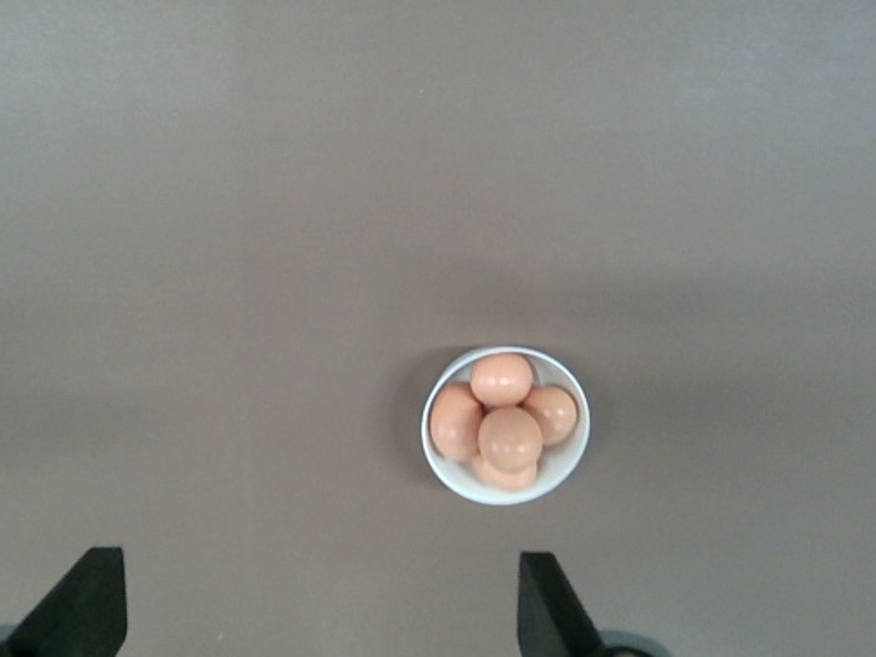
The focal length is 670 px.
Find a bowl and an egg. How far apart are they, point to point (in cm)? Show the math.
Bowl: pixel (559, 458), depth ~ 48.5 cm
Egg: pixel (500, 375), depth ~ 45.8 cm
Offset across the image ~ 7.9 cm
Depth offset = 48.5 - 45.8 = 2.7 cm
Distance = sqrt(offset across the image**2 + depth offset**2) = sqrt(7.9**2 + 2.7**2) = 8.3 cm
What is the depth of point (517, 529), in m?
0.539
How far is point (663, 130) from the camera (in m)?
0.463
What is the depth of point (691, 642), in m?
0.561
